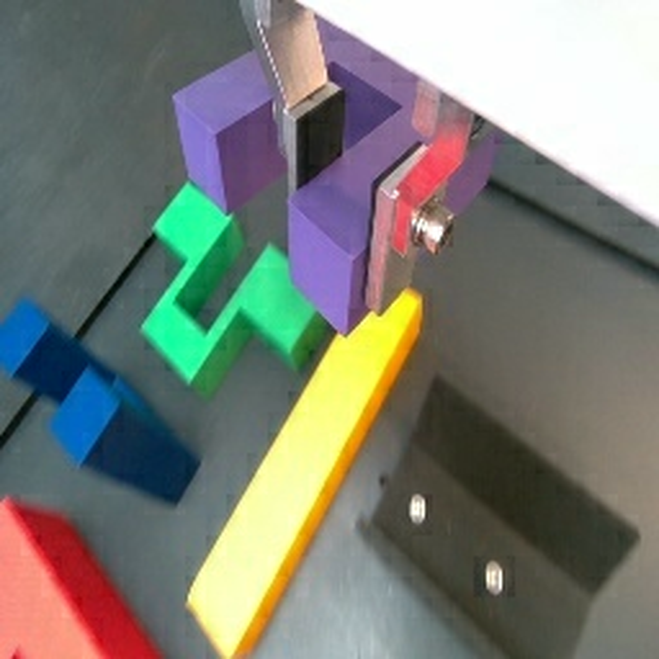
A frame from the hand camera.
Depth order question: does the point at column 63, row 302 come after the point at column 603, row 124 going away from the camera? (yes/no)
Yes
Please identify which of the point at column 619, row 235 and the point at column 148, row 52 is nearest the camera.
The point at column 619, row 235
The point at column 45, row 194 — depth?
33.2 cm
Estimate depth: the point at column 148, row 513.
29.3 cm
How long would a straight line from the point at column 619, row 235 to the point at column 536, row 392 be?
10.9 cm
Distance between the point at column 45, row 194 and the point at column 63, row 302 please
6.8 cm
